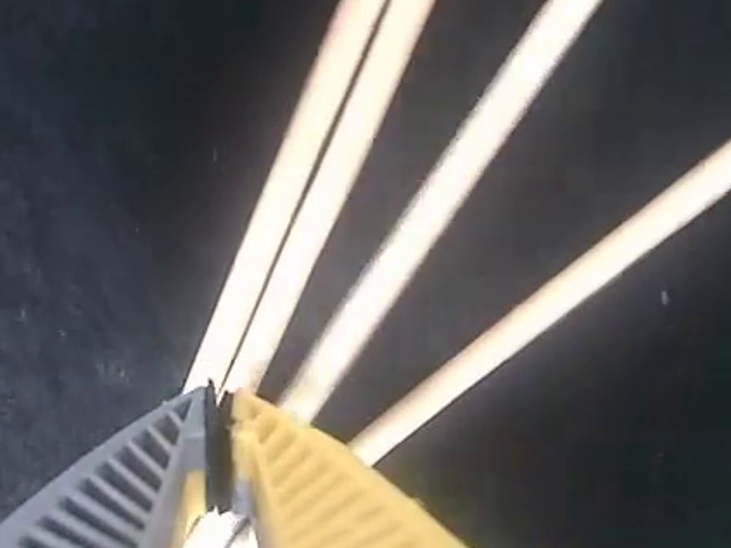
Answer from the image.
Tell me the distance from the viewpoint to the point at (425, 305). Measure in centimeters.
13.4 centimeters or so.
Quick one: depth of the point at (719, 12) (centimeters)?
12.4 centimeters or so.
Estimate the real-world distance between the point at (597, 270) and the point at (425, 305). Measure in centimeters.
That's roughly 2.8 centimeters.
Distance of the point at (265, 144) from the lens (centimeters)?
The point at (265, 144) sits about 12.4 centimeters away.
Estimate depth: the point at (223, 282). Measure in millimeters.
Depth: 129 millimeters.
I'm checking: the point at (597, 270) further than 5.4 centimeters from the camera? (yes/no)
yes
